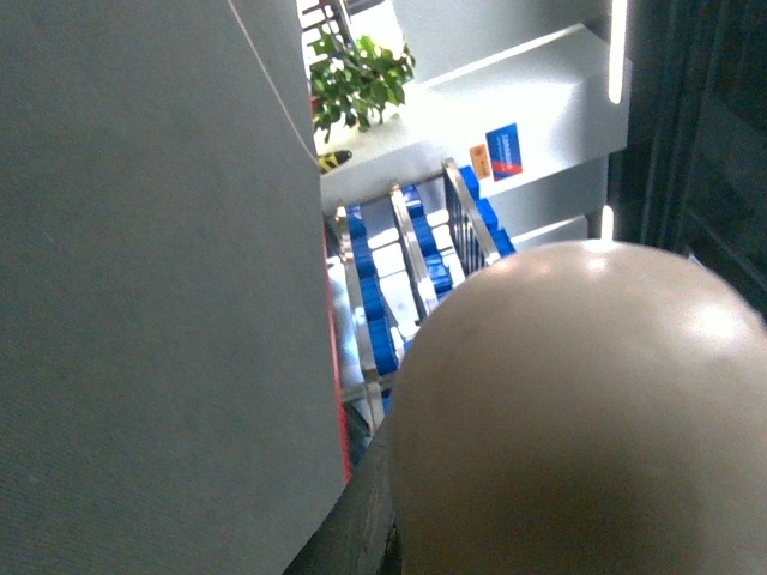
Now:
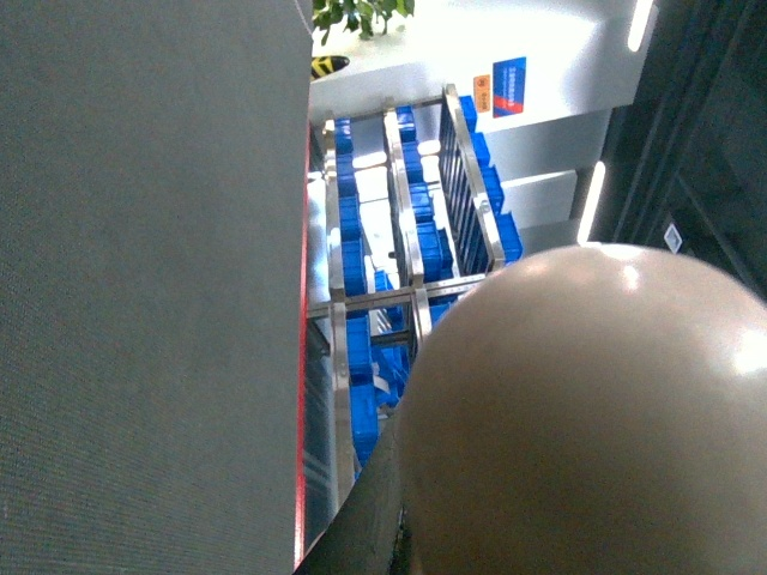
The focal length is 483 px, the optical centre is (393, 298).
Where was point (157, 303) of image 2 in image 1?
[227, 465]
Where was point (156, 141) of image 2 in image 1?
[211, 325]
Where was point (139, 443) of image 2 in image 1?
out of view
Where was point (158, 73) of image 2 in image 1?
[207, 266]
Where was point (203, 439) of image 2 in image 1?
out of view
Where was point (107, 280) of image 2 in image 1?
[191, 460]
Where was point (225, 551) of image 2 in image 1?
out of view
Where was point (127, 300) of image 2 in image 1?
[206, 470]
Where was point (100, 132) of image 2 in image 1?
[173, 338]
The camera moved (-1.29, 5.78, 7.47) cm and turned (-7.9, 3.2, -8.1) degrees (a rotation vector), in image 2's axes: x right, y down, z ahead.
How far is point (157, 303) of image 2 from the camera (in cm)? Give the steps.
Same point in image 1: (227, 465)
Lens distortion: small
Without the rotation = (227, 465) rotated by (7.9, -3.2, 8.1) degrees = (185, 370)
Disparity in y = 370 - 303 = 67 px
Pixels from centre = 370 - 298 = 72 px
Depth = (focal length * move down - pixels from centre * move ahead) / disparity = (483 * 5.78 - 72 * 7.47) / 67 = (2791.74 - 537.84) / 67 = 2253.9 / 67 = 33.6 cm
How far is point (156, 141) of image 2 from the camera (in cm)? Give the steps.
Same point in image 1: (211, 325)
Lens distortion: small
Without the rotation = (211, 325) rotated by (7.9, -3.2, 8.1) degrees = (181, 230)
Disparity in y = 230 - 141 = 89 px
Pixels from centre = 230 - 298 = -68 px
Depth = (focal length * move down - pixels from centre * move ahead) / disparity = (483 * 5.78 - (-68) * 7.47) / 89 = (2791.74 - (-507.96)) / 89 = 3299.7 / 89 = 37.1 cm
